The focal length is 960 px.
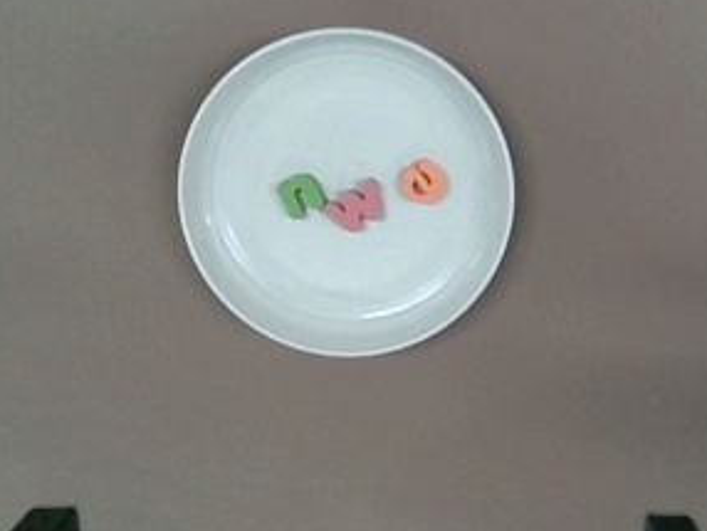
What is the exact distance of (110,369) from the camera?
64.3 centimetres

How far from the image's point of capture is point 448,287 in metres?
0.590

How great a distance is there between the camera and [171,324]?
629 mm

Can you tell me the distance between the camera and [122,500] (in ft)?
2.196

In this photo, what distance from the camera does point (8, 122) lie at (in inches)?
23.71

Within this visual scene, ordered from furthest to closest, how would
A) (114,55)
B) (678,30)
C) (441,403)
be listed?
(441,403)
(114,55)
(678,30)

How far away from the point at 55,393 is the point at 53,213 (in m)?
0.122

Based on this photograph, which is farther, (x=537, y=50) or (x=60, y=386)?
(x=60, y=386)

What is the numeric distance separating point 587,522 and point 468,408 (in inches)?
4.44

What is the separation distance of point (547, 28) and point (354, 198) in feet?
0.507

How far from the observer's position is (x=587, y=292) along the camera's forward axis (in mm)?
592

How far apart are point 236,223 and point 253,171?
0.114ft

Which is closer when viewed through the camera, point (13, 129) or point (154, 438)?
point (13, 129)

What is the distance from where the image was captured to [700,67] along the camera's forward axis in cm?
54.6

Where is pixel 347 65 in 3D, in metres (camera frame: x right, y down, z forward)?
(-0.003, -0.118, 0.559)

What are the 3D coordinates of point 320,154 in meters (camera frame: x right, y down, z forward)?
(-0.019, -0.068, 0.580)

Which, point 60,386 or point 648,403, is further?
point 60,386

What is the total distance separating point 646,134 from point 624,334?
12.8cm

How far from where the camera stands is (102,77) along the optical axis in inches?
23.14

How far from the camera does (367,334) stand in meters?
0.605

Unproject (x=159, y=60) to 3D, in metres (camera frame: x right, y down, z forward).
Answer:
(-0.116, -0.124, 0.581)

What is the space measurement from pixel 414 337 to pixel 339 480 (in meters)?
0.119

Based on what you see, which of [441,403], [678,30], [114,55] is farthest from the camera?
[441,403]
